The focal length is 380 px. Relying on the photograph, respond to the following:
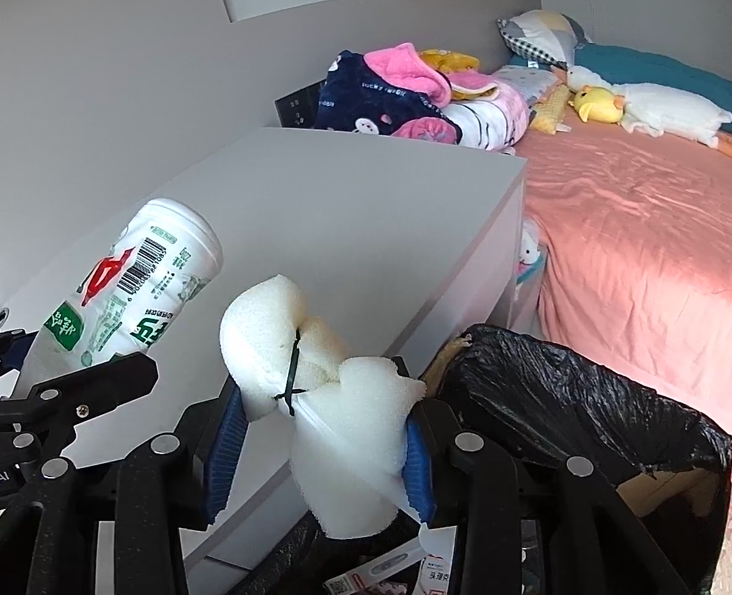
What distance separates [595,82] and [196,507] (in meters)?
1.757

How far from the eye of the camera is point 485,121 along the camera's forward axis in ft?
2.612

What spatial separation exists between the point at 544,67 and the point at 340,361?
1.916m

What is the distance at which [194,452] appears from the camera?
7.3cm

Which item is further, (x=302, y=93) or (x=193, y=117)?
(x=302, y=93)

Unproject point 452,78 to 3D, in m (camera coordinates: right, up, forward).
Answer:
(0.223, 0.520, 0.800)

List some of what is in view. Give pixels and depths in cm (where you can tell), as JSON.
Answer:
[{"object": "bed", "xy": [661, 242]}, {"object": "black trash bag", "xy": [580, 392], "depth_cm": 31.0}, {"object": "white cabinet", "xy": [349, 205], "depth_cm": 39.4}, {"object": "white sponge brush", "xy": [318, 392], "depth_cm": 10.5}]

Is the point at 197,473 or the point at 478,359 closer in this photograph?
the point at 197,473

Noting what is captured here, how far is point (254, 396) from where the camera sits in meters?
0.110

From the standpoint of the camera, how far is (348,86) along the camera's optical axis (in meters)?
0.652

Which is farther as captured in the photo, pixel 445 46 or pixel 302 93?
pixel 445 46

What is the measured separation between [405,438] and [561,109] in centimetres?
151.5

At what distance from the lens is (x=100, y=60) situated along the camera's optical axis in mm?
378

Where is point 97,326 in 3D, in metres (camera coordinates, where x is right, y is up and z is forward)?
(-0.115, -0.014, 0.135)

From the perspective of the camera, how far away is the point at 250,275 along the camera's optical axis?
0.332 m

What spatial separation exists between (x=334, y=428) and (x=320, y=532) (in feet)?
0.711

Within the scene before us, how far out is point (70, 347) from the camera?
0.439 ft

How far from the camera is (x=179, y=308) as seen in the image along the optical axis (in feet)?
0.502
